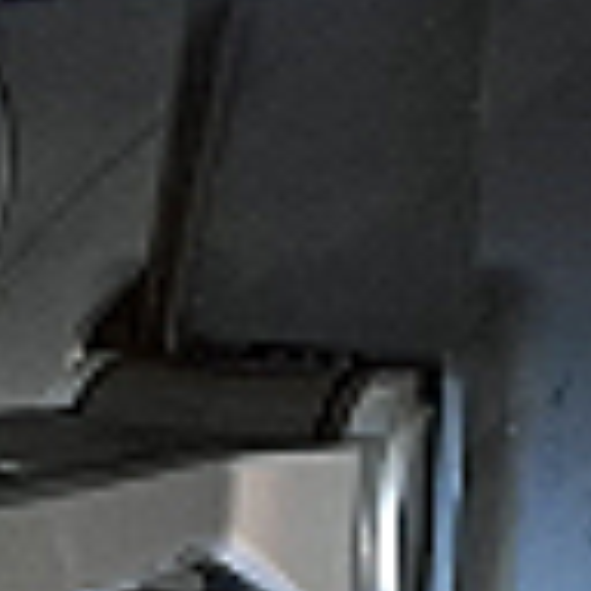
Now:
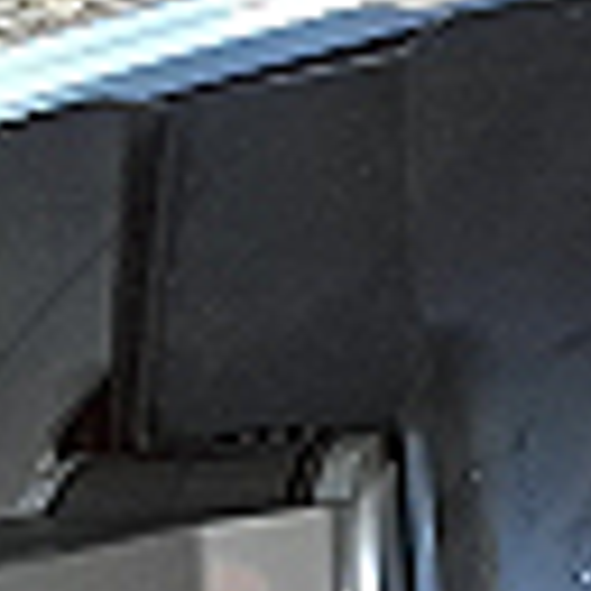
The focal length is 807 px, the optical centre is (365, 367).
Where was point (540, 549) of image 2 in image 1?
[563, 507]
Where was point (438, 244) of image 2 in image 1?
[503, 179]
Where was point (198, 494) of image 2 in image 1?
[228, 411]
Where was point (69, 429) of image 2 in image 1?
[97, 327]
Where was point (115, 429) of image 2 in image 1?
[148, 327]
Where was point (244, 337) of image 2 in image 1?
[287, 248]
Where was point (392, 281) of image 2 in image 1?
[448, 210]
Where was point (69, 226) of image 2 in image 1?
[117, 107]
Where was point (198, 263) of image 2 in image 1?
[247, 163]
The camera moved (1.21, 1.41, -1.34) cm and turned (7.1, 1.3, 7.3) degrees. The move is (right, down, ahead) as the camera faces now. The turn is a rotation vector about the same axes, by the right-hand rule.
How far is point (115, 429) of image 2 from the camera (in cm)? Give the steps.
In image 1: (148, 327)
Lens distortion: small
Corrected for the turn = (148, 327) rotated by (-7.1, -1.3, -7.3) degrees = (130, 456)
Shift in y = 456 − 429 = 27 px
Pixels from centre = 456 − 367 = 89 px
Depth = (focal length × move down − pixels from centre × move ahead) / shift = (807 × 1.41 − 89 × (-1.34)) / 27 = (1137.87 − (-119.26)) / 27 = 1257.13 / 27 = 46.6 cm
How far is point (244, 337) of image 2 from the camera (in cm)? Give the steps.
In image 1: (287, 248)
Lens distortion: small
Corrected for the turn = (287, 248) rotated by (-7.1, -1.3, -7.3) degrees = (261, 360)
Shift in y = 360 − 337 = 23 px
Pixels from centre = 360 − 367 = -7 px
Depth = (focal length × move down − pixels from centre × move ahead) / shift = (807 × 1.41 − (-7) × (-1.34)) / 23 = (1137.87 − 9.38) / 23 = 1128.49 / 23 = 49.1 cm
